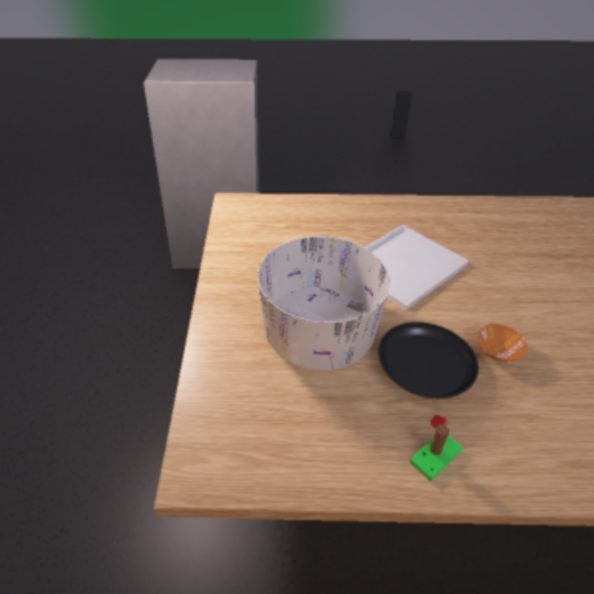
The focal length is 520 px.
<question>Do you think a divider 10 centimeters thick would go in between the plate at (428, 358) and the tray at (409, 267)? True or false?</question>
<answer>false</answer>
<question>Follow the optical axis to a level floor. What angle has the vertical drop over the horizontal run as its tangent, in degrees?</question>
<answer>43</answer>
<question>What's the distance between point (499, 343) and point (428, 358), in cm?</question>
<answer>16</answer>
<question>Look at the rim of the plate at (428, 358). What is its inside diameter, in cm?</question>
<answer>18</answer>
